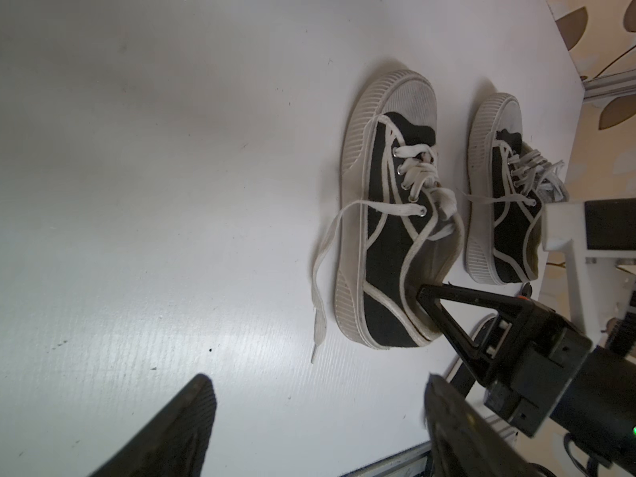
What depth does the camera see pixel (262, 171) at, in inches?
Somewhere near 8.2 in.
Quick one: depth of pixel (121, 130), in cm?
15.9 cm.
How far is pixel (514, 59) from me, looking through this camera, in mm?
About 407 mm from the camera.
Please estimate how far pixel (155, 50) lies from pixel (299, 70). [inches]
Straight line: 4.0 in.
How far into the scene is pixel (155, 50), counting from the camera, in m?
It's roughly 0.163 m from the lens.
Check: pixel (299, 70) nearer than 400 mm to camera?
yes
